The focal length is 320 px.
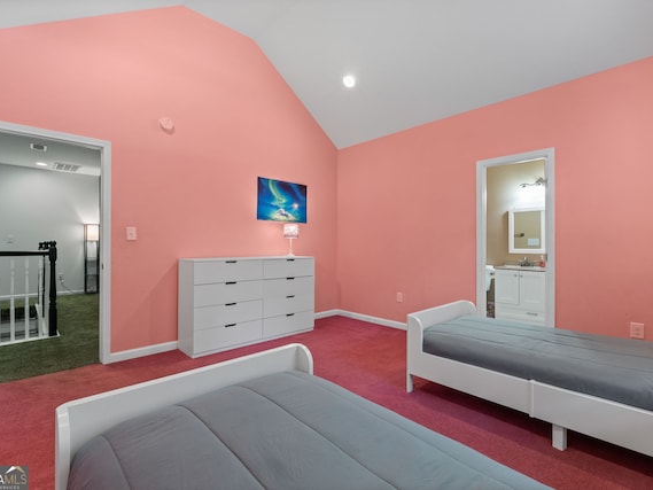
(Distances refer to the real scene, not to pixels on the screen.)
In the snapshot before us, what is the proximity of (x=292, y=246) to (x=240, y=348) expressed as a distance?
62.4 inches

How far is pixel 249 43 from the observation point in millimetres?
3972

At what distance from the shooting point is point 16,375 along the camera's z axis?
264 centimetres

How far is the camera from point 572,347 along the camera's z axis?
1999 mm

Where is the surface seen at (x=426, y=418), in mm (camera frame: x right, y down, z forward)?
(650, 1131, 2093)

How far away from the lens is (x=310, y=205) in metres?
4.70

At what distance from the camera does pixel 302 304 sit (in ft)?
13.2

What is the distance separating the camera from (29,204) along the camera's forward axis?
20.8 ft

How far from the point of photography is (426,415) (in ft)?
6.96

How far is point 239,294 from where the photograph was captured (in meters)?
3.42

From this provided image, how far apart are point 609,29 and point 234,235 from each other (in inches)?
154

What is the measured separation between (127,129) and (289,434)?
3227 mm

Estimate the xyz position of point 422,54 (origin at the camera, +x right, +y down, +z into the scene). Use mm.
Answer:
(977, -1937, 3262)

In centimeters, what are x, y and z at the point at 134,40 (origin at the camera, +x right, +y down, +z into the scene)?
(-186, -198, 308)

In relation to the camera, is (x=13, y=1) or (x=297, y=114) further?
(x=297, y=114)

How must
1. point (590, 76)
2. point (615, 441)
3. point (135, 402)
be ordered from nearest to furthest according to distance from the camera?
point (135, 402) < point (615, 441) < point (590, 76)

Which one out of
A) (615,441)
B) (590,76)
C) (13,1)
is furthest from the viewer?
(590,76)

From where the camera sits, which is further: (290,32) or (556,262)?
(290,32)

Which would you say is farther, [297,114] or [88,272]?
[88,272]

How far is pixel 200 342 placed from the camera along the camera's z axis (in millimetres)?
3124

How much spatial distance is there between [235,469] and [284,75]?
14.8 ft

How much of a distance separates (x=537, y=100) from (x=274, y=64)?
3096mm

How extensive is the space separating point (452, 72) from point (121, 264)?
12.5 feet
